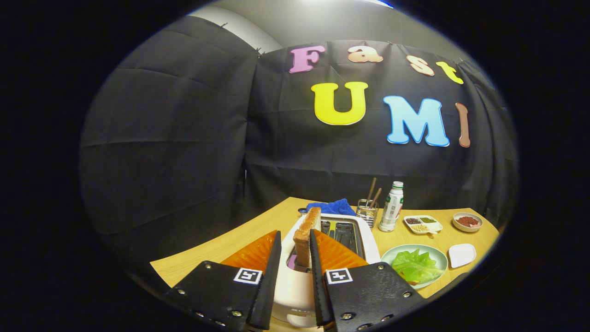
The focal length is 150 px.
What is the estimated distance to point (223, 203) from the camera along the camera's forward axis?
840 mm

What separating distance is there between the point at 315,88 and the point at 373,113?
0.38m

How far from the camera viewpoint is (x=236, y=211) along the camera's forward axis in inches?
37.38

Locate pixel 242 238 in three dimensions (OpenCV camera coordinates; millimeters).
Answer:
(-176, 236, 402)

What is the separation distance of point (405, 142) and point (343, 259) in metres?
0.75

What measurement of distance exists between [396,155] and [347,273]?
74.2 cm

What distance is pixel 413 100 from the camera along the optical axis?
0.54m

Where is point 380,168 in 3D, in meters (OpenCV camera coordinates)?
(0.401, -0.020, 0.669)

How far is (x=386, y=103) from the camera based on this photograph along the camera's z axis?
0.62 meters

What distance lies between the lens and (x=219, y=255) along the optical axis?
0.30 m

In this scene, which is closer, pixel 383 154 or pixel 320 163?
pixel 383 154

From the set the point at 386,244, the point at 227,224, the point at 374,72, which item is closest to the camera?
the point at 386,244

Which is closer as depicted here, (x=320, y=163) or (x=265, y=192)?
(x=320, y=163)

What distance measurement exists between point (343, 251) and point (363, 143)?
2.317ft

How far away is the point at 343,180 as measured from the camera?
2.473ft

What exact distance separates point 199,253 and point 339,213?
1.582ft

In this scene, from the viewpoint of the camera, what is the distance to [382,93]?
2.025ft

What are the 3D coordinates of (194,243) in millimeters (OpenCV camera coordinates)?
(-613, 478, 620)

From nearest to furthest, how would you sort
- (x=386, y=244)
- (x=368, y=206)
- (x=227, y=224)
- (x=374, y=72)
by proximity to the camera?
1. (x=386, y=244)
2. (x=368, y=206)
3. (x=374, y=72)
4. (x=227, y=224)

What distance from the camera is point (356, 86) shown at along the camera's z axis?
0.67 metres

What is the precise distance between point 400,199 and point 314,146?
1.738 ft

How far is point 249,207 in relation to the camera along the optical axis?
3.307 ft
